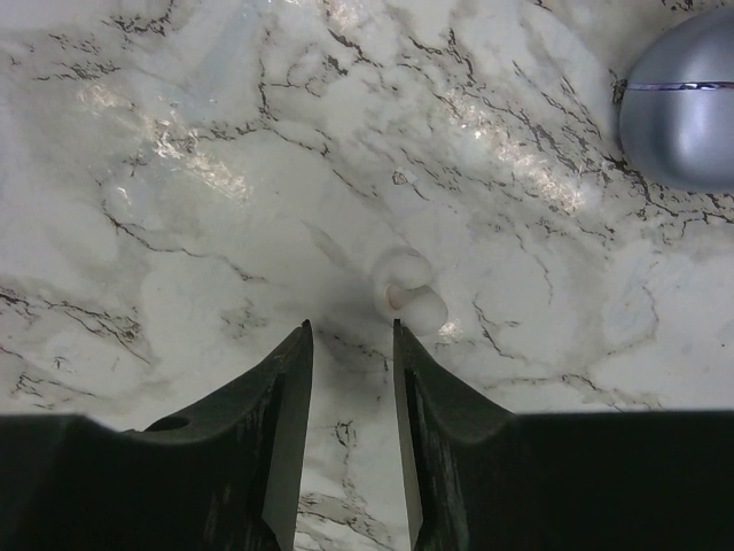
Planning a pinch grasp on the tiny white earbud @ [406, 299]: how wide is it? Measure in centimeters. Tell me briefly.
For the tiny white earbud @ [406, 299], the width is 1.9 centimeters.
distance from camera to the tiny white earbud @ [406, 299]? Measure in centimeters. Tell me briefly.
The distance between the lens and the tiny white earbud @ [406, 299] is 15.7 centimeters.
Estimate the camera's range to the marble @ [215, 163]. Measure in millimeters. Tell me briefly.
The z-distance from the camera to the marble @ [215, 163] is 138 millimeters.
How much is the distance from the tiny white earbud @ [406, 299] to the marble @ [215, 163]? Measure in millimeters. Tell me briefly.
The tiny white earbud @ [406, 299] and the marble @ [215, 163] sit about 76 millimeters from each other.
